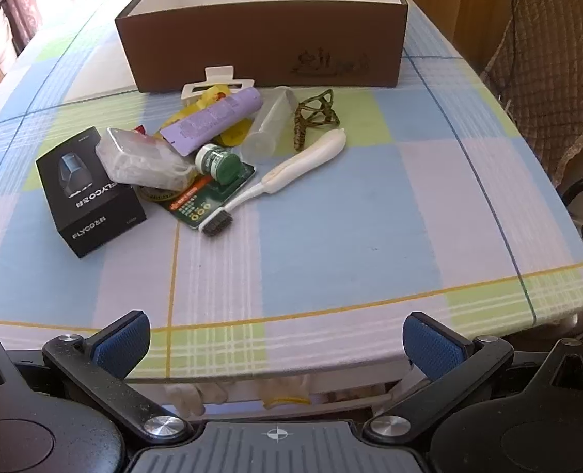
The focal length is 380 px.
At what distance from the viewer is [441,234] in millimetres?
332

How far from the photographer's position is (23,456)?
0.04m

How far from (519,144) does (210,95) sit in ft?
1.22

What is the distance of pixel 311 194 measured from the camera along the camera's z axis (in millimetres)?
366

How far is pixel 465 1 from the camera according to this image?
0.85m

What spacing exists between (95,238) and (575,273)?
1.498 feet

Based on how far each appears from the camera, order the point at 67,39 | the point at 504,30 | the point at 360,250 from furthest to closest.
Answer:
the point at 504,30
the point at 67,39
the point at 360,250

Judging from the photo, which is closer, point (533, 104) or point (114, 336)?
point (114, 336)

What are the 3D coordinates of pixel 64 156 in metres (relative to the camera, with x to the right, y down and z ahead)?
(-0.241, -0.084, 0.354)

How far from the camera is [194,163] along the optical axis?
1.209 feet

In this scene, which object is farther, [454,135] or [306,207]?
[454,135]

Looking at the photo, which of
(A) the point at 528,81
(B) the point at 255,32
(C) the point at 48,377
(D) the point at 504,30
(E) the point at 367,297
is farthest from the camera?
(D) the point at 504,30

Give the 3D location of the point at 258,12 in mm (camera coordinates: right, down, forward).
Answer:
(-34, -248, 376)

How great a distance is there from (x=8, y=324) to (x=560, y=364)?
0.41 m

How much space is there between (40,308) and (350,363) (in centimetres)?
28.2

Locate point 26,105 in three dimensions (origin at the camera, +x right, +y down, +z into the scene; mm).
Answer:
(-438, -214, 502)

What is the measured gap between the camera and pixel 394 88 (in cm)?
45.8

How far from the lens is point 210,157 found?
35.7cm

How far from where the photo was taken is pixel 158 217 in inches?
14.14

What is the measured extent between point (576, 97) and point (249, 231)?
80.7 cm

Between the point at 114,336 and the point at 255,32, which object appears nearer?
the point at 114,336

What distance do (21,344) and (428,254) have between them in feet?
1.24

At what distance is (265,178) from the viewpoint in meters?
0.36
